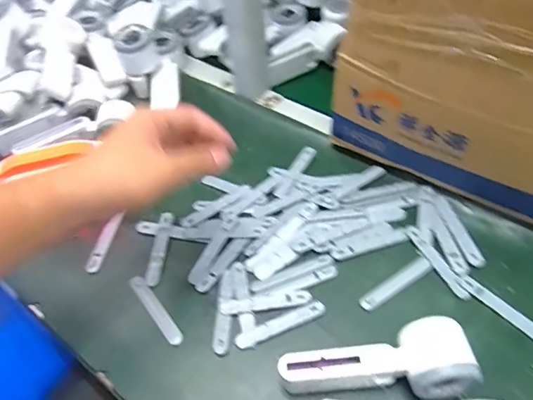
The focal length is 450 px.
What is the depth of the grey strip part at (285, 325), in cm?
45.6
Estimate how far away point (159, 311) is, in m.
0.48
